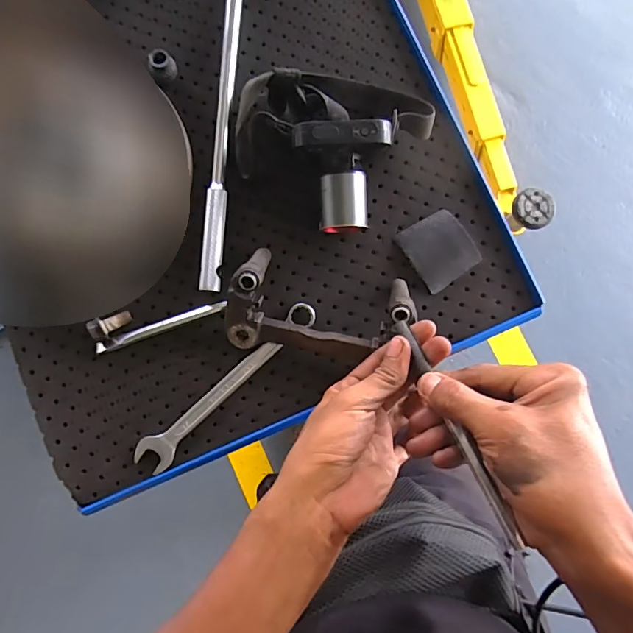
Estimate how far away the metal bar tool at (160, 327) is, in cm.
41.7
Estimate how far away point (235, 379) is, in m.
0.41
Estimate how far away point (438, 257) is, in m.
0.43
